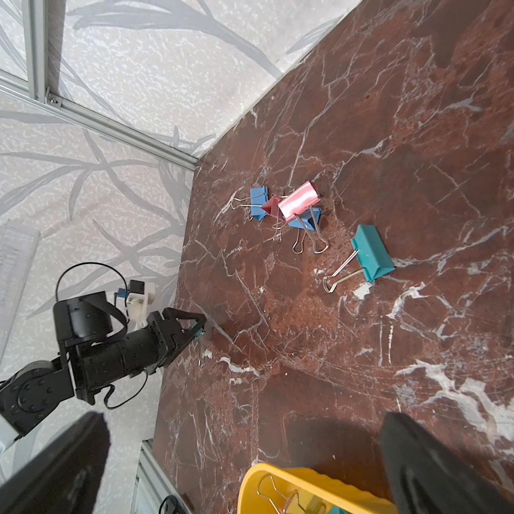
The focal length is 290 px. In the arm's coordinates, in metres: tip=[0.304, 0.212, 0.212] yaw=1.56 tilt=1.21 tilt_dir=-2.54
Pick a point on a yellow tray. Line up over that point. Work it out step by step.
Yellow tray: pixel (299, 480)
Going straight down, the gripper lands at: (495, 409)
Error right in the picture ≈ -0.126 m
Error up in the picture ≈ -0.053 m
Picture right, in the arm's axes = (cos(yaw), sin(yaw)) = (cos(1.56), sin(1.56)) = (0.011, 1.000)
Picture up, in the arm's axes = (-sin(yaw), cos(yaw)) = (-1.000, 0.011)
Move = error right × picture right + error up × picture up = -0.126 × (0.011, 1.000) + (-0.053) × (-1.000, 0.011) = (0.052, -0.127) m
Goal = tip + move = (0.304, 0.212) + (0.052, -0.127) = (0.356, 0.085) m
Distance to move = √(0.052² + (-0.127)²) = 0.137 m
Lined up already (within 0.02 m)? 0.137 ≥ 0.02, so no
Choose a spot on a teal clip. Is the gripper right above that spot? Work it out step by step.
Teal clip: pixel (370, 252)
Going straight down, the gripper lands at: (495, 409)
Error right in the picture ≈ -0.057 m
Error up in the picture ≈ 0.127 m
Picture right, in the arm's axes = (cos(yaw), sin(yaw)) = (cos(1.56), sin(1.56)) = (0.011, 1.000)
Picture up, in the arm's axes = (-sin(yaw), cos(yaw)) = (-1.000, 0.011)
Move = error right × picture right + error up × picture up = -0.057 × (0.011, 1.000) + 0.127 × (-1.000, 0.011) = (-0.128, -0.056) m
Goal = tip + move = (0.304, 0.212) + (-0.128, -0.056) = (0.176, 0.156) m
Distance to move = √((-0.128)² + (-0.056)²) = 0.140 m
Lined up (within 0.02 m)? 0.140 ≥ 0.02, so no
